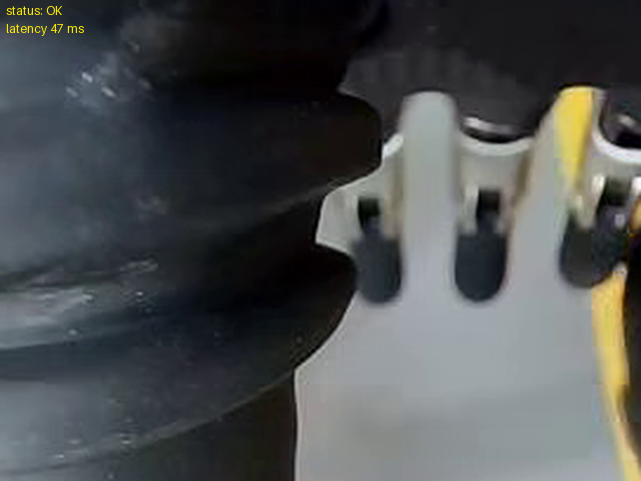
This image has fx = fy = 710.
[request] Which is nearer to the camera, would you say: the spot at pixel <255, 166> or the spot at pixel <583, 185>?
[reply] spot at pixel <255, 166>
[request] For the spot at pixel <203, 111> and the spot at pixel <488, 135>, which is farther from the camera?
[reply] spot at pixel <488, 135>
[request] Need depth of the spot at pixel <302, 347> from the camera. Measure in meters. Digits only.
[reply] 0.068
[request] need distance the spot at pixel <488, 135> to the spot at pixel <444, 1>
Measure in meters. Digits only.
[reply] 0.062
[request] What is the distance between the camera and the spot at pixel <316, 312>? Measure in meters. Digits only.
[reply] 0.069
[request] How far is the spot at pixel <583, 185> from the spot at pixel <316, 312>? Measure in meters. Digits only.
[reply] 0.085
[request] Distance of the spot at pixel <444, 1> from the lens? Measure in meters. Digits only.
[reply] 0.075
